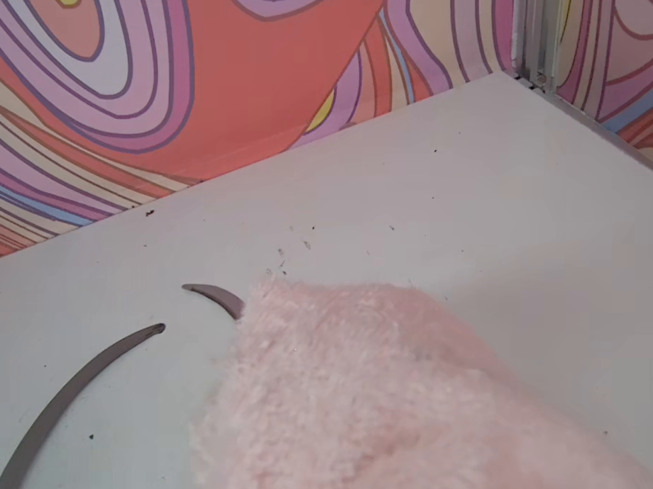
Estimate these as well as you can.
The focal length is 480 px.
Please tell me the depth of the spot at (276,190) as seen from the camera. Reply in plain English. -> Measured from the camera, the spot at (276,190) is 502 mm away.
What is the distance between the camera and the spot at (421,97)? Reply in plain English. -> In this image, the depth of the spot at (421,97) is roughly 600 mm.
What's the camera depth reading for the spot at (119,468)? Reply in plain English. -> From the lens, the spot at (119,468) is about 302 mm away.
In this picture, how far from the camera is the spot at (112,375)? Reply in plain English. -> From where the picture was taken, the spot at (112,375) is about 367 mm away.
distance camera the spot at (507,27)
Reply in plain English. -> The distance between the lens and the spot at (507,27) is 582 mm.
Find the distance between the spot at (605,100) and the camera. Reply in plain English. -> Seen from the camera, the spot at (605,100) lies at a depth of 523 mm.
